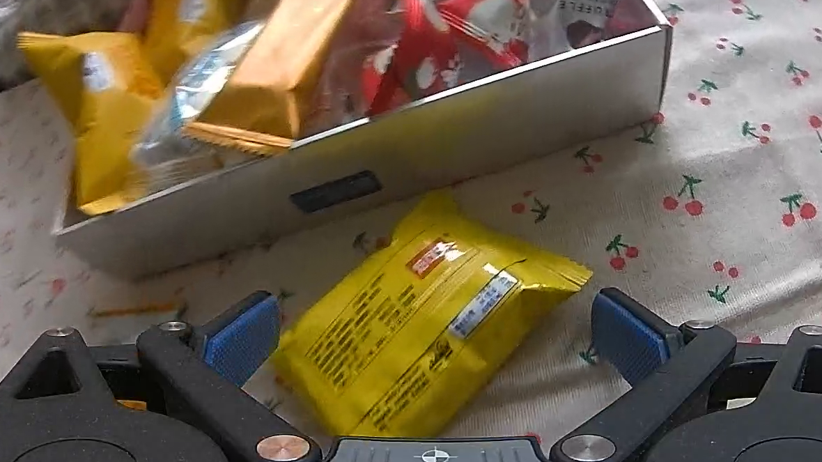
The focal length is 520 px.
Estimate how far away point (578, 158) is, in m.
0.188
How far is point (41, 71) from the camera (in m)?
0.192
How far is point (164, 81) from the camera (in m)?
0.234
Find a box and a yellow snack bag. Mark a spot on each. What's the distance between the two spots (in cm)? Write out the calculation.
Box: pixel (488, 125), depth ≈ 17.3 cm
Yellow snack bag: pixel (402, 341), depth ≈ 14.1 cm
Difference in the image plane ≈ 6.9 cm
Depth difference = 17.3 − 14.1 = 3.2 cm
Straight-line distance = √(difference in the image plane² + depth difference²) = √(6.9² + 3.2²) = 7.6 cm
